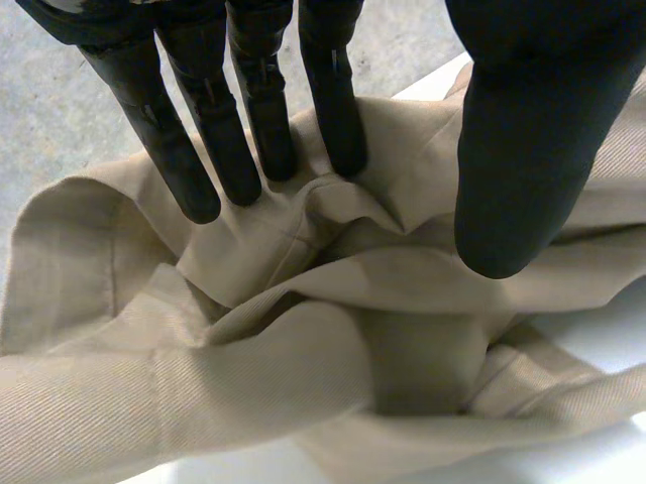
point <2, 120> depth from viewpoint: 51.1 cm
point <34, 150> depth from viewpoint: 53.2 cm
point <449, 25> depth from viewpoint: 73.0 cm
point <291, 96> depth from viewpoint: 64.9 cm
